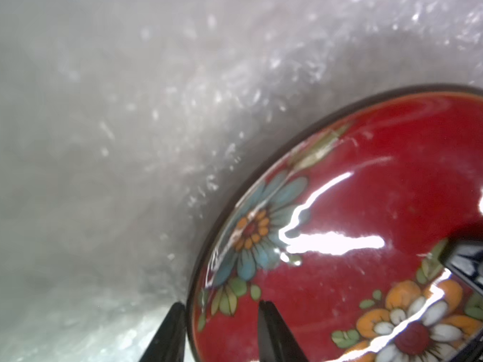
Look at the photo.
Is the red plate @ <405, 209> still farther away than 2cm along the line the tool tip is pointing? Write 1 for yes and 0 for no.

1

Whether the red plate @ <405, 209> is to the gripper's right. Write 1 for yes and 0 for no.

1

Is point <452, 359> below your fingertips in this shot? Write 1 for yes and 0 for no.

1

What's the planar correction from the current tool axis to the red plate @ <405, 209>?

right: 8.8cm, then up: 2.3cm

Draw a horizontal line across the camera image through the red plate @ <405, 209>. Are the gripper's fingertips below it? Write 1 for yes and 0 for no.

1

